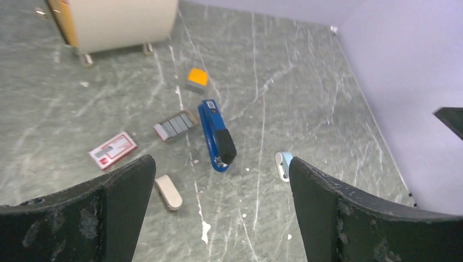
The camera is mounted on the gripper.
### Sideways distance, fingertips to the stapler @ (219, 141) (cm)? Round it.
About 2 centimetres to the left, I think.

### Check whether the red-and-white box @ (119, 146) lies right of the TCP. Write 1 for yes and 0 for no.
0

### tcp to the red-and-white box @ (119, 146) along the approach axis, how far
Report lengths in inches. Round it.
That'd be 6 inches.

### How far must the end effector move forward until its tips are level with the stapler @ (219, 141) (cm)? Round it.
Roughly 19 centimetres.

